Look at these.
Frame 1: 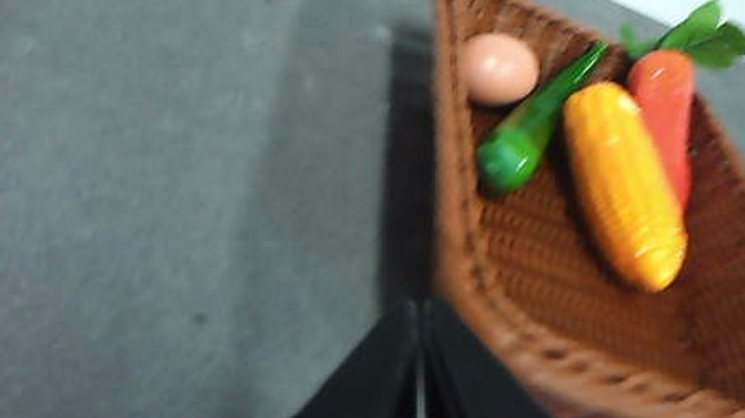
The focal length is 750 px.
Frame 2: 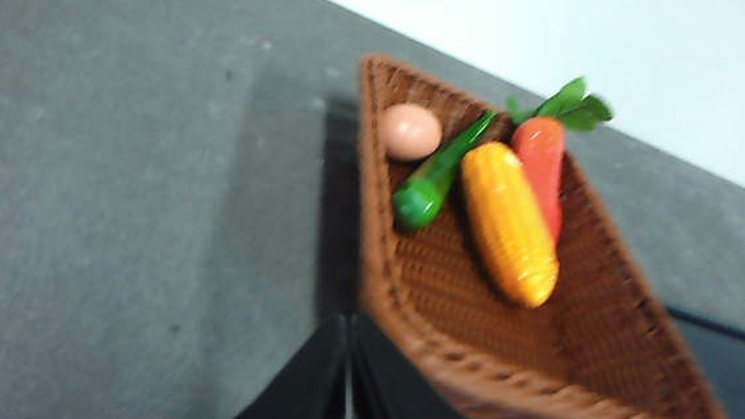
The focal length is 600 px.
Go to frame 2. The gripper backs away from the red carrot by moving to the left.
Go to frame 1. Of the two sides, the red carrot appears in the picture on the right.
